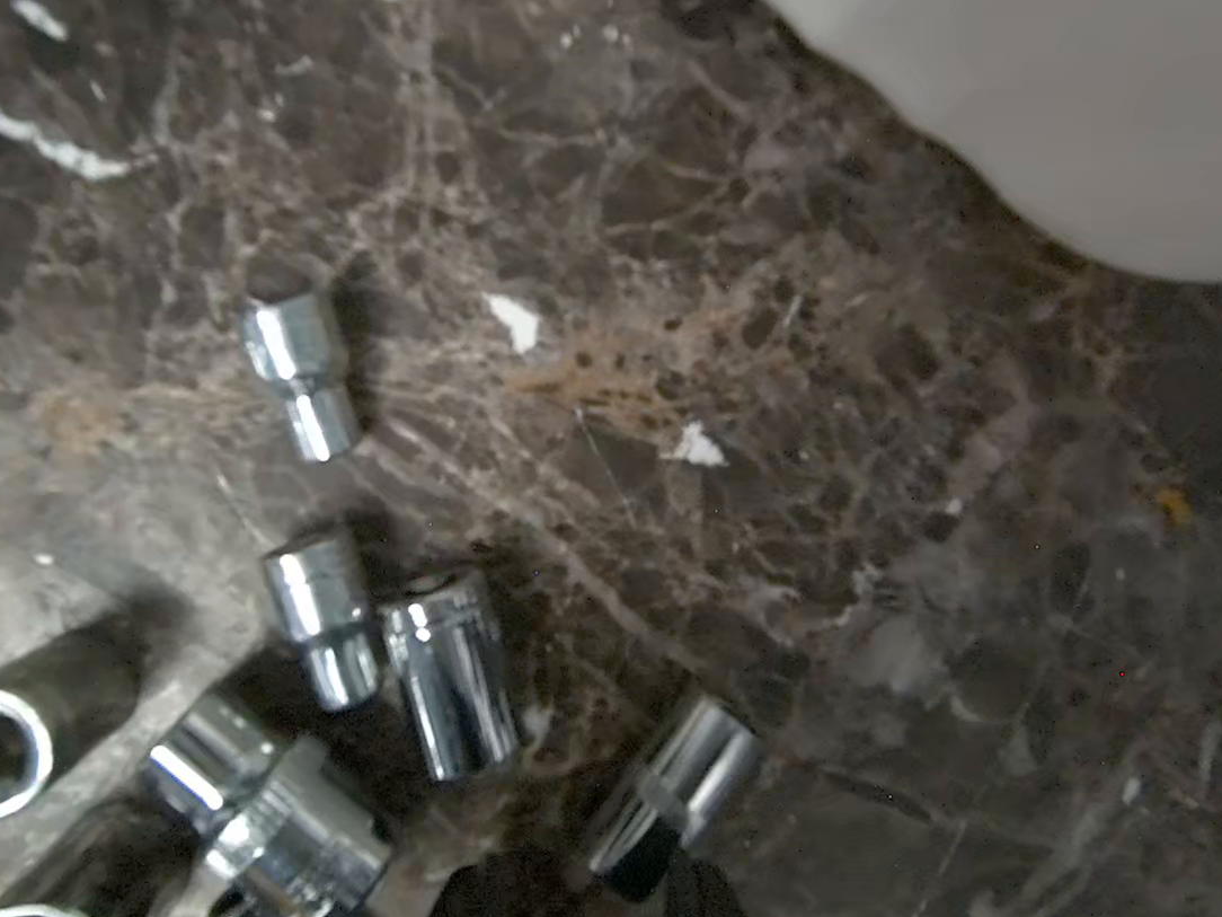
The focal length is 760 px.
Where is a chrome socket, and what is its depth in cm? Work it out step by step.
Location: (702, 758)
Edges: (603, 880), (735, 717)
Span in pixels = sqrt((735 - 603)^2 + (880 - 717)^2) = 210 px
Real span: about 2.6 cm
Distance = focal length * real span / span in pixels = 760 * 2.6 / 210 = 9.4 cm
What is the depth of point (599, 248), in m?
0.099
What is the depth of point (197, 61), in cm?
9.3
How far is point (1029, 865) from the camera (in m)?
0.111
